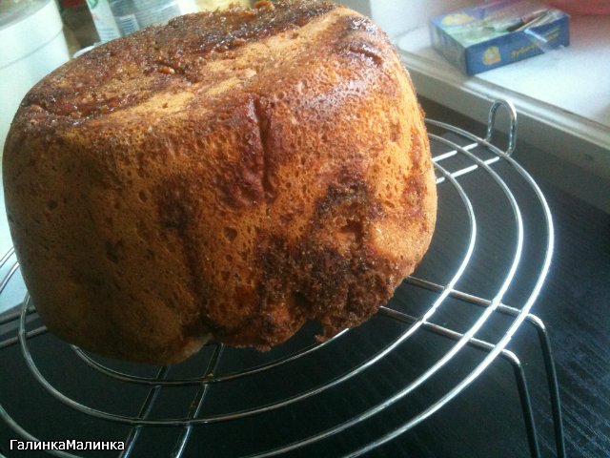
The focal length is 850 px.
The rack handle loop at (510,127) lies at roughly 57.0 cm from the camera.
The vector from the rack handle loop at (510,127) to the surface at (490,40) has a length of 11.0 cm.
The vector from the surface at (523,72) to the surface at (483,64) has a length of 3.1 cm.
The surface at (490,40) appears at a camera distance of 65.0 cm.
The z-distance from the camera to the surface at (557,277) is 55.1 cm.
